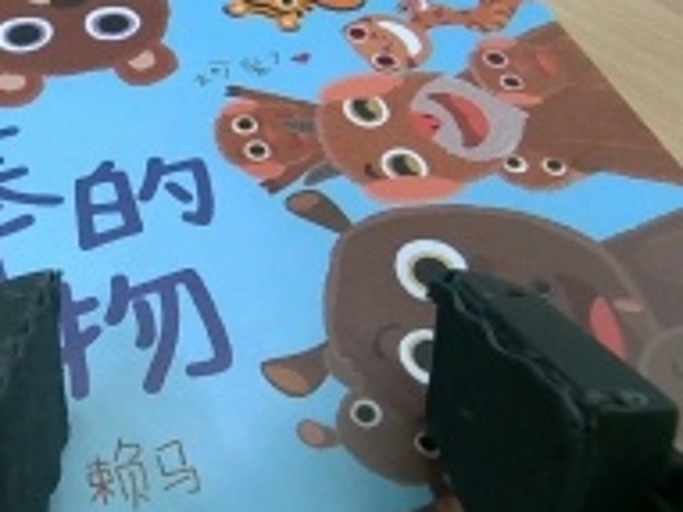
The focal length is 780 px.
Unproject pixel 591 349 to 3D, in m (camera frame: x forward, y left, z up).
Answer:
(0.079, -0.023, -0.009)

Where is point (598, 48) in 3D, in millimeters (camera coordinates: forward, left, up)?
(209, -61, 51)

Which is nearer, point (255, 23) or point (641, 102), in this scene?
point (255, 23)

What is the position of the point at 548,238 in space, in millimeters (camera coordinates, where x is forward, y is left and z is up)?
(136, -33, 3)

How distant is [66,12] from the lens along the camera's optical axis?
6.16 inches

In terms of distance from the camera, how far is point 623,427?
6.9 centimetres

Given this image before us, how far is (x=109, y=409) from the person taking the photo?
104mm

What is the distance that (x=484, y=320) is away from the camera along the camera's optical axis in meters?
0.085

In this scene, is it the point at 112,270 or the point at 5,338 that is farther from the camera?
the point at 112,270

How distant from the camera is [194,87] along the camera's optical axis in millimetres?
147

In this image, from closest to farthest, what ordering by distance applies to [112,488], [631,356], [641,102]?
[112,488] < [631,356] < [641,102]

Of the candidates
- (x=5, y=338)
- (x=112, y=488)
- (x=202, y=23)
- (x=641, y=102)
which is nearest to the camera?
(x=5, y=338)

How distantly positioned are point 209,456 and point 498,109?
8.8 cm

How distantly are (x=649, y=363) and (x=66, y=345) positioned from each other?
0.086 meters

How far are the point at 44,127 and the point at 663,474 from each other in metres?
0.111

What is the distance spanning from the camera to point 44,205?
0.409 feet

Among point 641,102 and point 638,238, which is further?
point 641,102

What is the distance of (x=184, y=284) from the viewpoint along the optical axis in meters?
0.119

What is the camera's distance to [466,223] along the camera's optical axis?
136mm

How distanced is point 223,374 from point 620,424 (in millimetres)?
58

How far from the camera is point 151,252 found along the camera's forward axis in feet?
0.401

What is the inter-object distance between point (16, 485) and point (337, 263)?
0.069 meters

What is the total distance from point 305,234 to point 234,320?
0.068 feet
